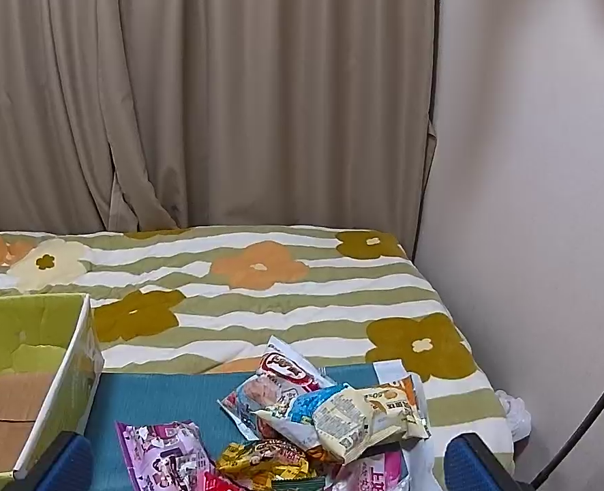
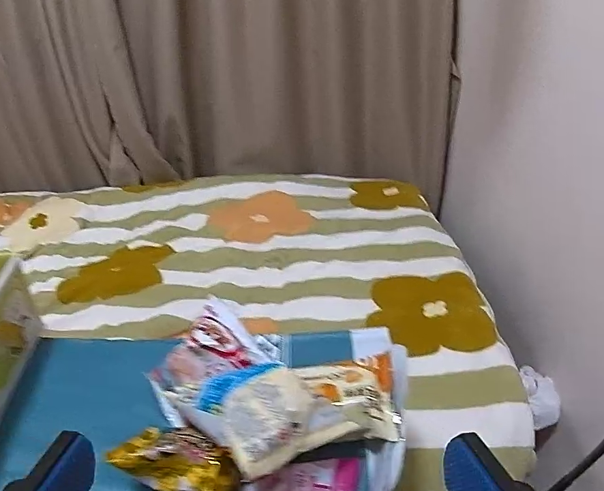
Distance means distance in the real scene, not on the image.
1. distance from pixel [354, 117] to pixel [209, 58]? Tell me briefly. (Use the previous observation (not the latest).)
Roughly 0.55 m in a straight line.
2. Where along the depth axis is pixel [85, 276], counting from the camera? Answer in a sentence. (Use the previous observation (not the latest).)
It's about 1.13 m away.
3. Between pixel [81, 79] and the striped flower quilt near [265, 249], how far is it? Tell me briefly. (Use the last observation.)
Roughly 0.91 m.
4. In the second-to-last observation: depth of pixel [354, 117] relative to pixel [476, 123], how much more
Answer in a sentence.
Pixel [354, 117] sits 0.33 m further back.
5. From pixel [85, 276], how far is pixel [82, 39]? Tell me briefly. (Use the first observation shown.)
Straight line: 0.81 m.
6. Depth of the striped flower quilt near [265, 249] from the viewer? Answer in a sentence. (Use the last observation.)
The camera is 1.00 m from the striped flower quilt near [265, 249].
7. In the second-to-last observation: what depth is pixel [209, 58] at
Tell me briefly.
Somewhere near 1.31 m.
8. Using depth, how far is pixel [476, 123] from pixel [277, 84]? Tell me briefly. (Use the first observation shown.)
Just about 0.67 m.
